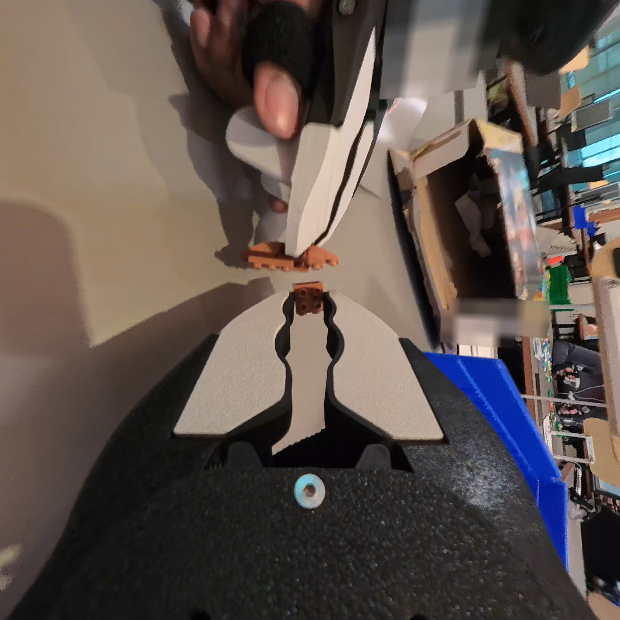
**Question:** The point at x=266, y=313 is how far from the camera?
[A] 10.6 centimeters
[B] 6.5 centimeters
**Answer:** A

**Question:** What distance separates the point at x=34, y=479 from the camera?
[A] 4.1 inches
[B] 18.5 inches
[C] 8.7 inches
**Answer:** A

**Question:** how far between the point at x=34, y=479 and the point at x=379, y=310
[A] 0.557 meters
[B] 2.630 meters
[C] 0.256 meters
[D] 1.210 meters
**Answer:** C

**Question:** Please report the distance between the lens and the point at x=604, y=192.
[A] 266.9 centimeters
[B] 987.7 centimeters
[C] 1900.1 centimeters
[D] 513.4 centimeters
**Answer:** A

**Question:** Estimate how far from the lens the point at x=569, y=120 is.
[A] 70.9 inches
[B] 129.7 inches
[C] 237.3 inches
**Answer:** B

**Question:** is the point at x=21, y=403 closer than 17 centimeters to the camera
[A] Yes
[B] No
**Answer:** A

